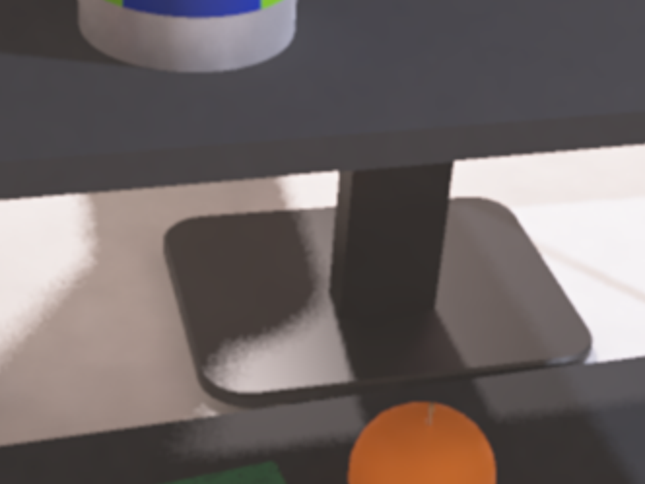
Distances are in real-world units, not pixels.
**Question:** I want to know how far the spot at pixel (272, 405) is from the spot at pixel (288, 442).
**Answer:** I get 4 cm.

**Question:** From the camera's point of view, is the spot at pixel (272, 405) more than 30 cm away?
**Answer:** Yes

**Question:** Of the spot at pixel (543, 80) and the spot at pixel (342, 265), which has the smaller depth?
**Answer:** That's the spot at pixel (543, 80).

**Question:** The spot at pixel (543, 80) is how far from the spot at pixel (342, 265)?
**Answer:** Straight line: 38 cm.

**Question:** Range to the spot at pixel (236, 475)?
**Answer:** The depth is 60 cm.

**Question:** How far is the spot at pixel (230, 407) from me, looking through this camera?
**Answer:** Close to 71 cm.

